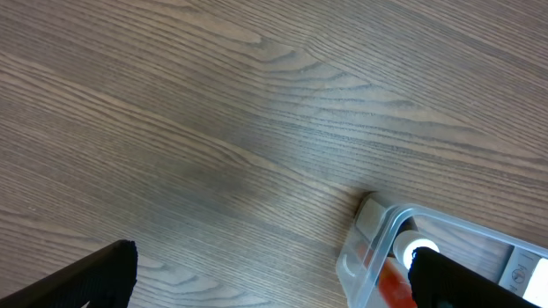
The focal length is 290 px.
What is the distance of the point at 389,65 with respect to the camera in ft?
1.050

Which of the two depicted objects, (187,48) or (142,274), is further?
(142,274)

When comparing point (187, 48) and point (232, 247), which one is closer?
point (187, 48)

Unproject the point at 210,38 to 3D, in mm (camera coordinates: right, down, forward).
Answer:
(-69, -125, 308)

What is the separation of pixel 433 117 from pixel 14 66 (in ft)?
1.520

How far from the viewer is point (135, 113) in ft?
1.025

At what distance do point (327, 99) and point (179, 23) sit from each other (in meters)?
0.179

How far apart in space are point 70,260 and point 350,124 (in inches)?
14.13

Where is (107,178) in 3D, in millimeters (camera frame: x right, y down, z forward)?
(-186, 27, 318)

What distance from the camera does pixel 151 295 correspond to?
33.5 cm

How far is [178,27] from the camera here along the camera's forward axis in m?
0.305

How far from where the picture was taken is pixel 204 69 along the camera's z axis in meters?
0.311

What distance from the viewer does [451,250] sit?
34.7 cm

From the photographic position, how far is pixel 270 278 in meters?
0.340

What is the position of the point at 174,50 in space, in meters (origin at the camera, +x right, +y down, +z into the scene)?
(-0.108, -0.111, 0.307)

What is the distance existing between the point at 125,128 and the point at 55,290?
11.17 inches

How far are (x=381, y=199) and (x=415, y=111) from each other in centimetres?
10.8

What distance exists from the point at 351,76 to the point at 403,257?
19.4 centimetres

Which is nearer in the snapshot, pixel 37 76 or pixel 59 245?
pixel 37 76

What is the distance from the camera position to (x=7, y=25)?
0.976 ft

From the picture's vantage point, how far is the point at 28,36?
0.299m
